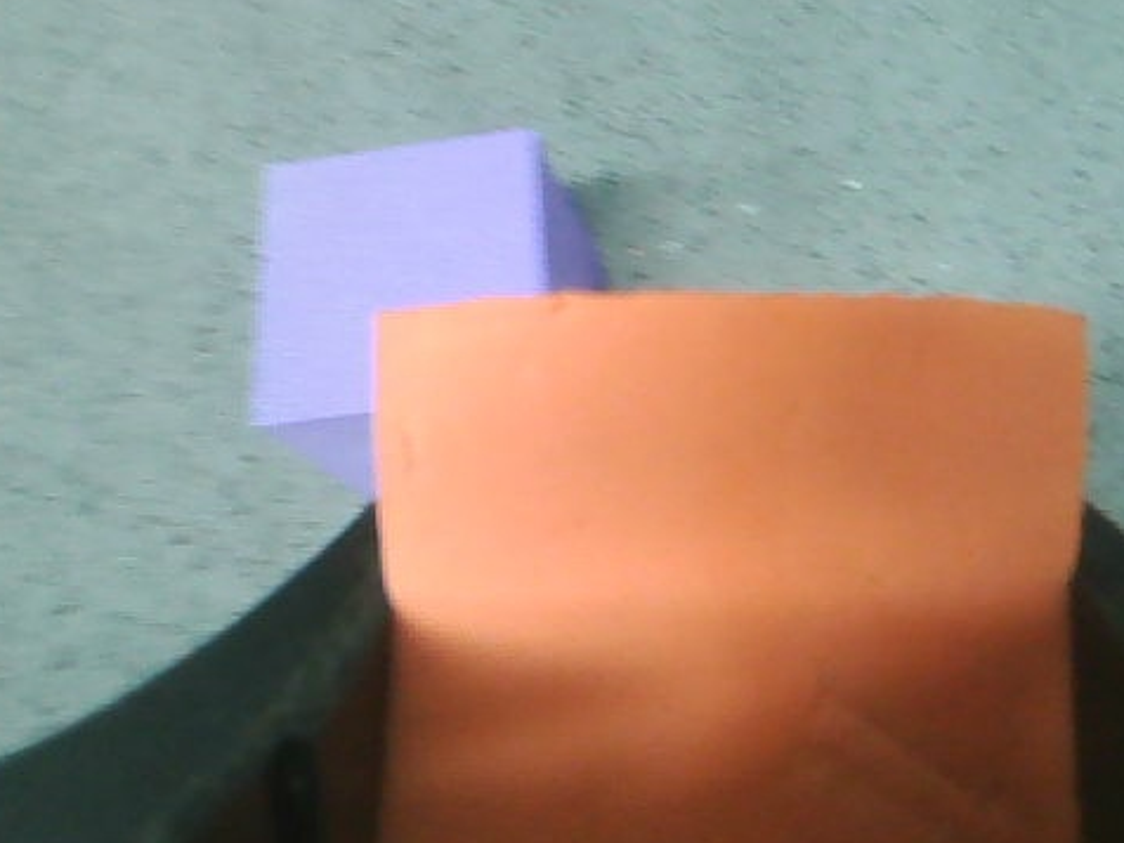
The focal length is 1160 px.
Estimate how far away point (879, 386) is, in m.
0.085
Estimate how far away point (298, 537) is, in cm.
28.3
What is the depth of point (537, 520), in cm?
8.5
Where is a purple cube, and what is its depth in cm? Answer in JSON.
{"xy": [468, 216], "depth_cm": 24.6}
